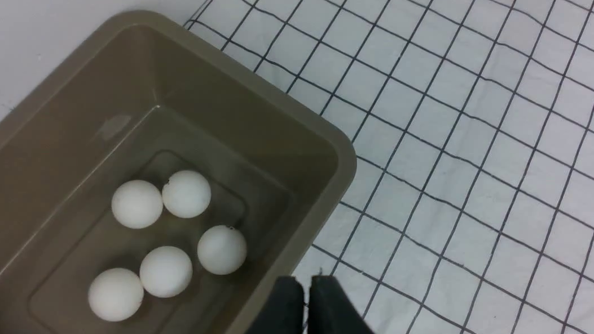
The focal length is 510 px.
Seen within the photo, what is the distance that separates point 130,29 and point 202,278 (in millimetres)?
206

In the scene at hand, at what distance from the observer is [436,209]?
0.462m

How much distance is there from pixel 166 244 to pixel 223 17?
23.7 cm

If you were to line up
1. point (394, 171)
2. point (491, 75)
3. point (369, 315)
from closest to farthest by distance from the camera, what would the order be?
point (369, 315) → point (394, 171) → point (491, 75)

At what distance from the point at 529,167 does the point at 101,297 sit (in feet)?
1.294

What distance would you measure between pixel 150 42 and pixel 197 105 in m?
0.064

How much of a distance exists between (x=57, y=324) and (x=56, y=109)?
16.6 cm

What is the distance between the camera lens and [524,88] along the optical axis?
522 mm

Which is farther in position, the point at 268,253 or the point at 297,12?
the point at 297,12

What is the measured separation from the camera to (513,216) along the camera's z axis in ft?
1.532

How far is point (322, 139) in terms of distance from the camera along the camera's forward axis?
14.99 inches

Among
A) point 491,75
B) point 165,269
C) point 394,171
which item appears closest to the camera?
point 165,269

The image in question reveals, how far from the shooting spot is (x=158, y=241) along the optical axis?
426mm

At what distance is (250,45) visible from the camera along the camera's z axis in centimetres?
51.0

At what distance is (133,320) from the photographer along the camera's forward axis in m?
0.400

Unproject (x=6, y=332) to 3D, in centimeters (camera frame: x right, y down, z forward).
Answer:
(-22.3, 12.7, 38.7)

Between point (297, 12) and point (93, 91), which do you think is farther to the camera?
point (297, 12)

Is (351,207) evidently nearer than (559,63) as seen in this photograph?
Yes

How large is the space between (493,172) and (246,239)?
0.241 meters

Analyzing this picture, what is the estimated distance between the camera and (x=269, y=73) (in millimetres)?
500

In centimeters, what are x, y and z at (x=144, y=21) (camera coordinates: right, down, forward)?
(-11.8, -11.3, 40.2)

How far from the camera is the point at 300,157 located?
1.354 ft

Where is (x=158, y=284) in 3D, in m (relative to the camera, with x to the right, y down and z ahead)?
(-0.104, 0.088, 0.380)
